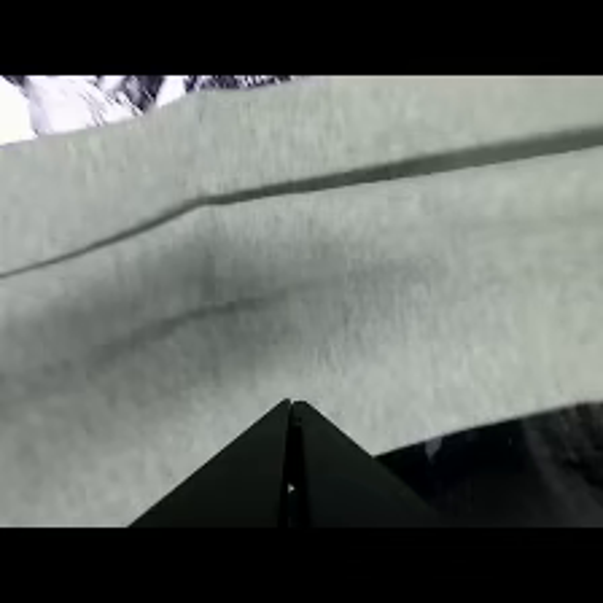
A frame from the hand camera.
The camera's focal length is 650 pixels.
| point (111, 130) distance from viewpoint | 28 cm |
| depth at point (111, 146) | 28 cm |
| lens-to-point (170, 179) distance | 29 cm |
